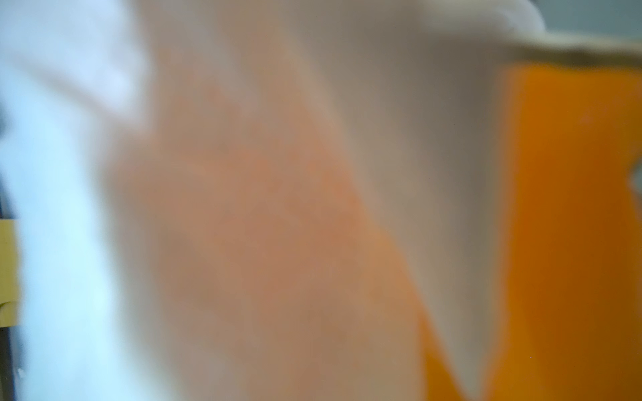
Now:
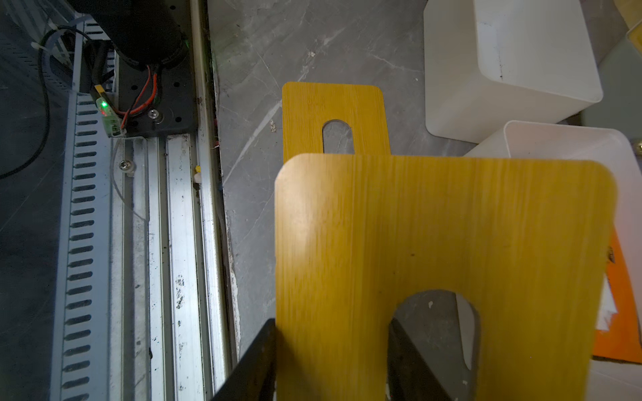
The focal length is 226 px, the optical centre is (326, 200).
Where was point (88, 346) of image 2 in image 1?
out of view
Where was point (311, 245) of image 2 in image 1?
moved
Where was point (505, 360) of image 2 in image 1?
moved
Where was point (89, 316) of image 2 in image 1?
out of view
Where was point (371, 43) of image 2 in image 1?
out of view
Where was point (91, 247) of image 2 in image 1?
out of view
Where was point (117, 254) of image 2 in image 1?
out of view
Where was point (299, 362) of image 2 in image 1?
moved
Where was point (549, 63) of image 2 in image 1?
out of view
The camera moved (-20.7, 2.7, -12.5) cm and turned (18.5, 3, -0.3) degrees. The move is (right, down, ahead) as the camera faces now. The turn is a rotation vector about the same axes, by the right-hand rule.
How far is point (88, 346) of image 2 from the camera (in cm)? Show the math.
Match in image 1: out of view, so can't triangulate
Estimated depth: about 18.3 cm
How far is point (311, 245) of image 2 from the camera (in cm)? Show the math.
Match in image 1: it moved, so can't triangulate
Estimated depth: about 8.0 cm
